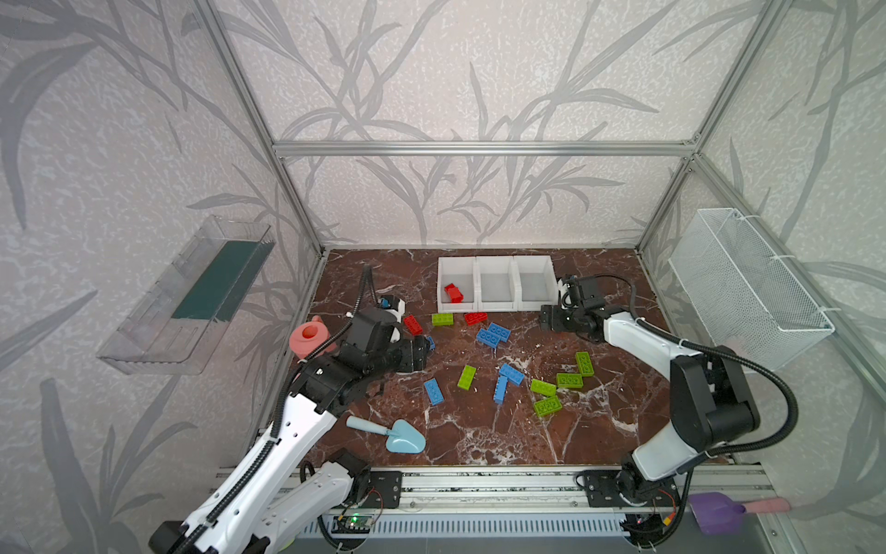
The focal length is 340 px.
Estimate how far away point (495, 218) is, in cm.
118.4
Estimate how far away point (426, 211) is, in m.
1.15
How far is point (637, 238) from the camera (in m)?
1.25
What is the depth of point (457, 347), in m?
0.98
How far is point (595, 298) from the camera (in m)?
0.74
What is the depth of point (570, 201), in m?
1.13
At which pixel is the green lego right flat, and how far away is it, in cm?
(564, 379), 89.6 cm
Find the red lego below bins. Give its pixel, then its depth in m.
(473, 319), 1.021 m
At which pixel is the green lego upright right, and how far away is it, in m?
(586, 370), 0.916 m
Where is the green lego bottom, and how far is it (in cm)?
(542, 408), 85.3 cm
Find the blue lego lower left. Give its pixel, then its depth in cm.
(432, 388), 89.8 cm
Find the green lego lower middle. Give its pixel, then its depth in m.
(537, 387), 0.898 m
